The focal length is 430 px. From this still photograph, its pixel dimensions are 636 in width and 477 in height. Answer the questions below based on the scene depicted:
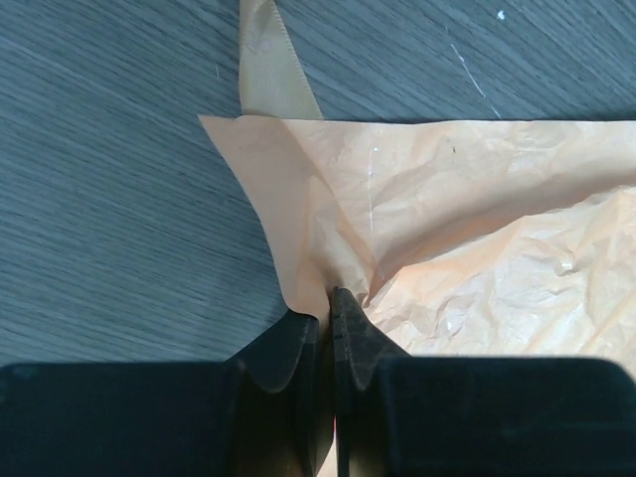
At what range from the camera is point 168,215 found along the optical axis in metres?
0.147

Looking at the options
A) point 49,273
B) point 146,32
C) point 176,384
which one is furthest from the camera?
point 49,273

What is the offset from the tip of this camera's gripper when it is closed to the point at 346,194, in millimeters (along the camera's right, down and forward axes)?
(8, -34, 4)

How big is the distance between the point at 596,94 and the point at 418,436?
180mm

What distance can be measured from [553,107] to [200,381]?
0.564ft

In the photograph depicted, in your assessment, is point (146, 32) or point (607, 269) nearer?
point (146, 32)

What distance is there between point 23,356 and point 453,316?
6.53 inches

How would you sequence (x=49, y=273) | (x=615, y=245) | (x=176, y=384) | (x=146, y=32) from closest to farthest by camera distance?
(x=176, y=384)
(x=146, y=32)
(x=49, y=273)
(x=615, y=245)

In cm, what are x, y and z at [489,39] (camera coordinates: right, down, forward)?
(6.0, -6.9, 14.6)

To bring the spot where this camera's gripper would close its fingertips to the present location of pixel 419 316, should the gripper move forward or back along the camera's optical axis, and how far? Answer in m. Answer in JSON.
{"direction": "forward", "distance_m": 0.028}

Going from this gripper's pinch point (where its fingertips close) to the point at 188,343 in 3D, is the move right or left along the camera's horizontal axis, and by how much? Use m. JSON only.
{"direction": "left", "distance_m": 0.052}

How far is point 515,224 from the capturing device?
0.170 metres

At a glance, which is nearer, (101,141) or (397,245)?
(101,141)

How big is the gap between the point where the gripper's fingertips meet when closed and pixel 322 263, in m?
0.010

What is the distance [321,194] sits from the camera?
0.491 ft

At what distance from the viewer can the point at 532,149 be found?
0.163 meters

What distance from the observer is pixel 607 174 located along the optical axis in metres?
0.172

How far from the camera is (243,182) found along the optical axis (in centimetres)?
14.7

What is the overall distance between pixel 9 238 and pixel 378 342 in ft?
0.408

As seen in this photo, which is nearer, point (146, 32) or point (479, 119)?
point (146, 32)

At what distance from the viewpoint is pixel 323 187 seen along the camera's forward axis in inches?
5.90

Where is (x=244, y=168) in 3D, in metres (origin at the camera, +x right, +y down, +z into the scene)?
(-0.024, -0.023, 0.145)

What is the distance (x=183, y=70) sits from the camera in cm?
13.2

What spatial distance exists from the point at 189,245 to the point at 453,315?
11.2 centimetres

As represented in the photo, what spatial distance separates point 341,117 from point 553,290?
0.125m

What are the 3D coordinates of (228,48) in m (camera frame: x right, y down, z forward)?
(-0.027, -0.058, 0.132)

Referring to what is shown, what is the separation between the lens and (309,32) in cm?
13.4
